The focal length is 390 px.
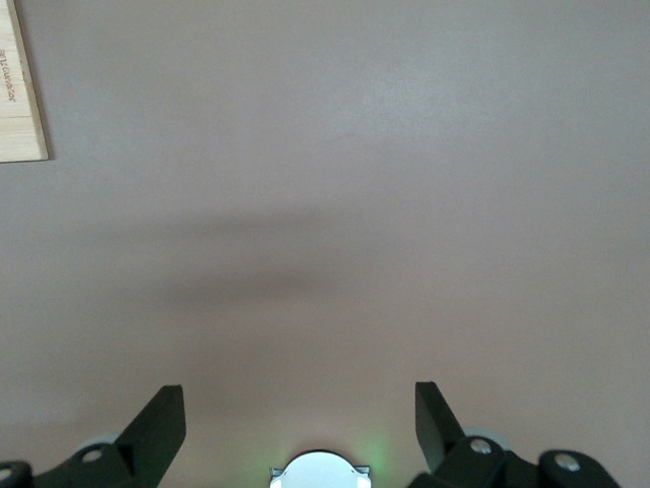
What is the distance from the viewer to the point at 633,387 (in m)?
0.681

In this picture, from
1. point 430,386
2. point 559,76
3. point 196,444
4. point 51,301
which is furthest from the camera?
point 196,444

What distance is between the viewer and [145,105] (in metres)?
0.590

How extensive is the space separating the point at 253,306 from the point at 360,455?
35.1 cm

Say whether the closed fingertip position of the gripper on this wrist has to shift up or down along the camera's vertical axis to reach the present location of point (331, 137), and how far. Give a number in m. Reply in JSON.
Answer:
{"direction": "up", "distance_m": 0.223}

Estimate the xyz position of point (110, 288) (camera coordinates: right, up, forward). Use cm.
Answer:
(-36.9, -7.2, 66.3)

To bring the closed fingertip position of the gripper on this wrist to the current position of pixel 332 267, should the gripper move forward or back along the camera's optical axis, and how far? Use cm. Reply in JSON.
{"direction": "forward", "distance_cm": 48.0}

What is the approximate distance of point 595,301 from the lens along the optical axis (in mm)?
645

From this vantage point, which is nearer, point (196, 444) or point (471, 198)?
point (471, 198)

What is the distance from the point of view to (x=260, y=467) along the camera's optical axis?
74.3 centimetres

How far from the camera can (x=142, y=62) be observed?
576mm

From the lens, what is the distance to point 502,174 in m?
0.601

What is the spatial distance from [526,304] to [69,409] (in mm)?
840

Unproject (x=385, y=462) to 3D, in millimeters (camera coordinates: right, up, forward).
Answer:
(109, -406, 732)

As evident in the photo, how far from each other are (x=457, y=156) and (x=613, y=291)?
0.349 meters

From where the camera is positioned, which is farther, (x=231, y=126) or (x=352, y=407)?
(x=352, y=407)

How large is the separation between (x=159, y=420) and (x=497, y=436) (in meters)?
0.747

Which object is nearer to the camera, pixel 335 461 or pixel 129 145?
pixel 129 145

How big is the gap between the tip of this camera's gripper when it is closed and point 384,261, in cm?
48.7

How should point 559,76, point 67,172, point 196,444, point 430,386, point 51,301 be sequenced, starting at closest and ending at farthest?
1. point 430,386
2. point 559,76
3. point 67,172
4. point 51,301
5. point 196,444

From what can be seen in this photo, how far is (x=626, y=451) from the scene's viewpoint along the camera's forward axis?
0.712 meters

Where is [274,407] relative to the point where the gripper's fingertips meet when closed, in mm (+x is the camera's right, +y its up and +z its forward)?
(-85, -233, 547)

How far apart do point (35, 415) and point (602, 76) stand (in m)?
1.112

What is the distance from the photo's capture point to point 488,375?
68.3cm

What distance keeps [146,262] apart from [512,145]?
610mm

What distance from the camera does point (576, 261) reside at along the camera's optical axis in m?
0.630

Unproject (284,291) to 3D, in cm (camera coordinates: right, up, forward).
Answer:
(-7.1, -7.6, 65.6)
